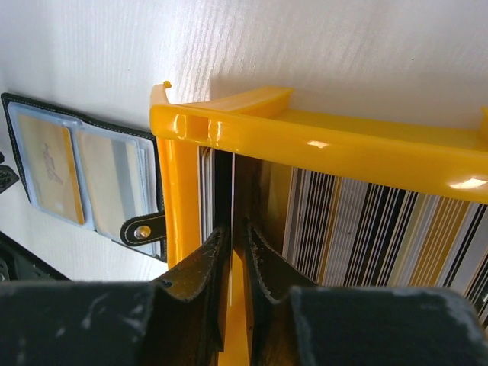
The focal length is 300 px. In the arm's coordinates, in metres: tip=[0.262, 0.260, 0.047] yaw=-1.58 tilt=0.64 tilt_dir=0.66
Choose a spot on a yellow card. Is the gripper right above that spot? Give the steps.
Yellow card: at (48, 146)
Spot straight below the gripper: (260, 200)
Error right in the image: about -0.171 m
Error up in the image: about 0.015 m
Image right, in the arm's axes = (cos(yaw), sin(yaw)) = (cos(-1.58), sin(-1.58)) = (-0.009, -1.000)
Image up, in the arm's axes = (-sin(yaw), cos(yaw)) = (1.000, -0.009)
Move = error right * image right + error up * image up = -0.171 * (-0.009, -1.000) + 0.015 * (1.000, -0.009) = (0.017, 0.171) m
New position = tip + move = (0.262, 0.260) + (0.017, 0.171) = (0.279, 0.431) m
Distance to move = sqrt(0.017^2 + 0.171^2) = 0.172 m
Lined up (within 0.02 m)? 0.172 >= 0.02, so no
